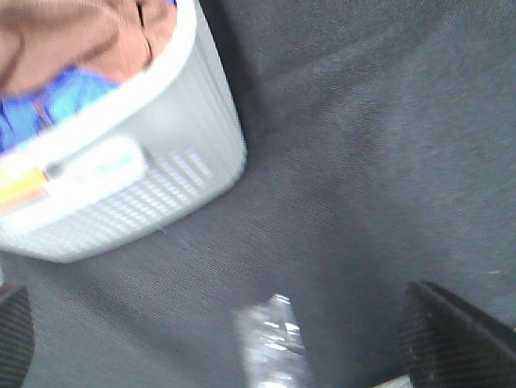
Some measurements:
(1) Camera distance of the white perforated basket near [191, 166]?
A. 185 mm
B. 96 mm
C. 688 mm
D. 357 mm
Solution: D
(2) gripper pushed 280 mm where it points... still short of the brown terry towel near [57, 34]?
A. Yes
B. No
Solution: A
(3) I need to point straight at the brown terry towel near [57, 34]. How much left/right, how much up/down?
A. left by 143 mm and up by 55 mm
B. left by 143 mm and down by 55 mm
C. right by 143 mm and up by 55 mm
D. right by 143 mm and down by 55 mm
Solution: A
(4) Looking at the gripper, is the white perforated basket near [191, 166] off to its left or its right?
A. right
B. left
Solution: B
